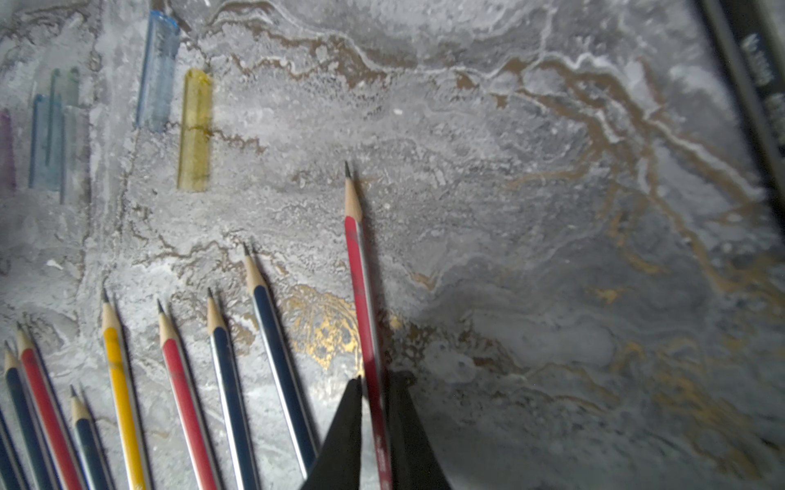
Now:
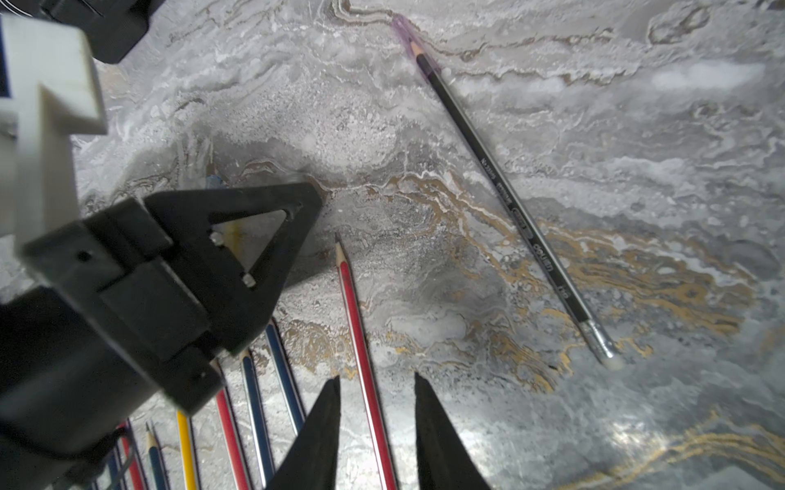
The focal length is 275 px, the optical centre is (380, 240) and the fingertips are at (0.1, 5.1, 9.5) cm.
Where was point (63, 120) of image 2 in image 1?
out of view
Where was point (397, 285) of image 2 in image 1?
[493, 260]
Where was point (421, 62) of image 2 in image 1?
out of view
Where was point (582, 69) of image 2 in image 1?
out of view
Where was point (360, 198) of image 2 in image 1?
[440, 93]
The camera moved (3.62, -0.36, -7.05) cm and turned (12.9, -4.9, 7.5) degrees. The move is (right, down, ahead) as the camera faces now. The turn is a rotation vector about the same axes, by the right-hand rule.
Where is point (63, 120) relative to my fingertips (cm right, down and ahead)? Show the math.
Match in image 1: out of view, so can't triangulate
Estimated depth ≈ 10.6 cm
Right of the camera ≈ -12.3 cm
Down from the camera ≈ -4.3 cm
Offset = (right, down, depth) - fingertips = (-12.3, -4.3, 10.6) - (0.1, 5.1, 9.5) = (-12.4, -9.4, 1.1) cm
If I closed now, would that point be between the fingertips? no
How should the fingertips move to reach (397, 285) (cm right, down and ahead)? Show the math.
Match in image 1: (493, 260)
Lens distortion: small
Without the rotation = (493, 260) rotated by (-12.9, 4.9, -7.5) degrees = (533, 308)
Parallax in x = 533 - 397 = 136 px
Pixels from centre = 533 - 380 = 153 px
Depth = (focal length × move right - pixels from centre × move ahead) / parallax = (275 × 3.62 - 153 × (-7.05)) / 136 = (995.5 - (-1078.65)) / 136 = 2074.15 / 136 = 15.3 cm
Right of the camera = (x - centre x) × depth / focal length = (397 - 380) × 15.3 / 275 = 0.9 cm
Down from the camera = (y - centre y) × depth / focal length = (285 - 240) × 15.3 / 275 = 2.5 cm
Offset = (right, down, depth) - fingertips = (0.9, 2.5, 15.3) - (0.1, 5.1, 9.5) = (0.8, -2.6, 5.8) cm
If I closed now, would that point be between the fingertips? no
